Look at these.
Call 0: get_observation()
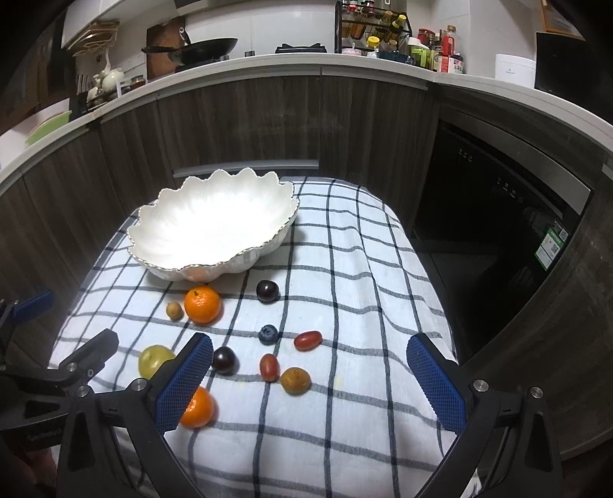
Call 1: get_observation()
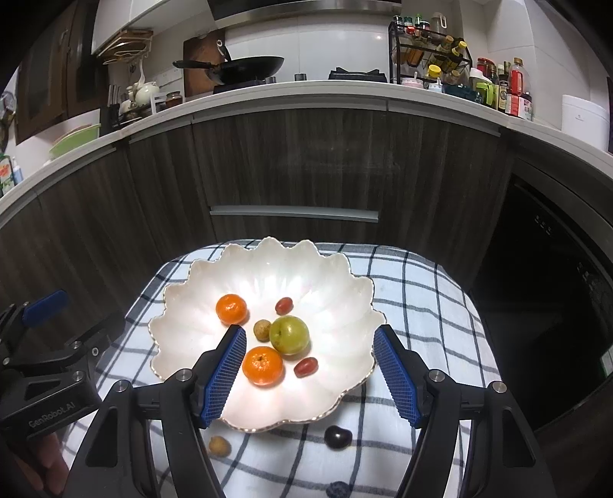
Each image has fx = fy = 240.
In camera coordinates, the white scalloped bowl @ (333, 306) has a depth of 33 centimeters.
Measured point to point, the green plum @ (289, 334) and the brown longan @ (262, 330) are 5 centimeters apart.
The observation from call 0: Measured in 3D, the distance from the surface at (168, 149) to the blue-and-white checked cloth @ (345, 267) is 83 centimeters.
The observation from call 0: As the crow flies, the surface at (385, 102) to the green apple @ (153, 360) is 85 centimeters.
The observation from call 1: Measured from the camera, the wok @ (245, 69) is 61 centimeters away.
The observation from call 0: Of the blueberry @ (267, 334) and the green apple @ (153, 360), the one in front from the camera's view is the green apple.
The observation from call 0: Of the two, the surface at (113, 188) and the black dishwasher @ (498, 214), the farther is the surface at (113, 188).
